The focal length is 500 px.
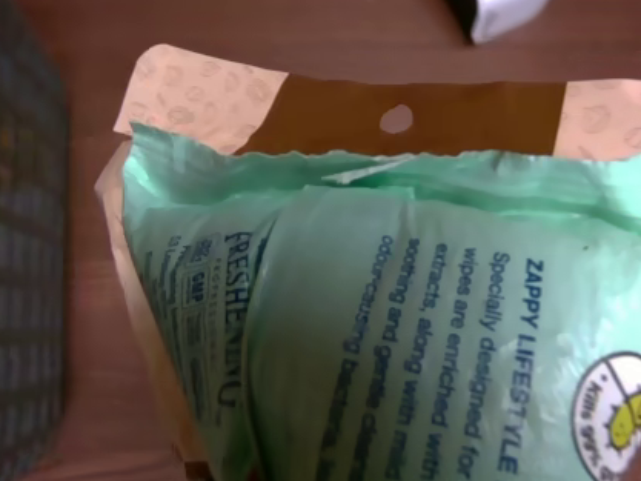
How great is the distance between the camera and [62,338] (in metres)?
0.446

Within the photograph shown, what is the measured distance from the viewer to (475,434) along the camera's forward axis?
6.2 centimetres

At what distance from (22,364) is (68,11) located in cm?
33.7

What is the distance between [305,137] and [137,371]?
0.258 meters

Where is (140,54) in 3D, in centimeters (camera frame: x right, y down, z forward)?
(-17.0, -17.8, 49.6)

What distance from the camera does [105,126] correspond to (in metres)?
0.482

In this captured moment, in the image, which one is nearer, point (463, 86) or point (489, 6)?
point (489, 6)

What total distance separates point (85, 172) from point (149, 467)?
0.265 m

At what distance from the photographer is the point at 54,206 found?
0.421 metres

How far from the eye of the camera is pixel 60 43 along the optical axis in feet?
1.623

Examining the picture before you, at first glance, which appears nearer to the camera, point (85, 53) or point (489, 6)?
point (489, 6)

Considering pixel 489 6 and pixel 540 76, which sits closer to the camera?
pixel 489 6

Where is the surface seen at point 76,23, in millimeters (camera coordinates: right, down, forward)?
(-231, -206, 499)

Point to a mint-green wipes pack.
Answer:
[464,348]

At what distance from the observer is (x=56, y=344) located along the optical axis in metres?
0.417

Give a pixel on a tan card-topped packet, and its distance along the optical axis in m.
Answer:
[340,111], 0.493 m

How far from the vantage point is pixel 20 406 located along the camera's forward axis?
0.359 metres

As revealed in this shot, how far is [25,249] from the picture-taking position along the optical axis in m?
0.369

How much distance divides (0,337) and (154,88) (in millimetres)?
258
